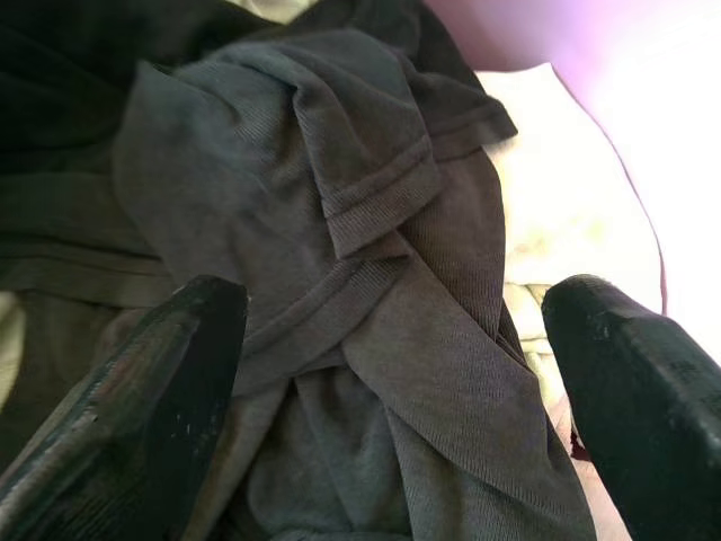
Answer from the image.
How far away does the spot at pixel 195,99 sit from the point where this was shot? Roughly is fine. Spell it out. Fifteen centimetres
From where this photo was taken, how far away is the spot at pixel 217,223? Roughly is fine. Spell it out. Sixteen centimetres
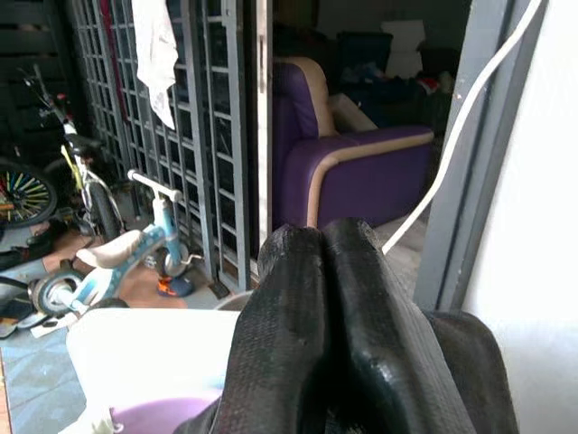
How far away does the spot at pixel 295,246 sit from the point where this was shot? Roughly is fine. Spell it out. Eight centimetres
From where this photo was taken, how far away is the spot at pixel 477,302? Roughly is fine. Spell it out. Sixty-eight centimetres
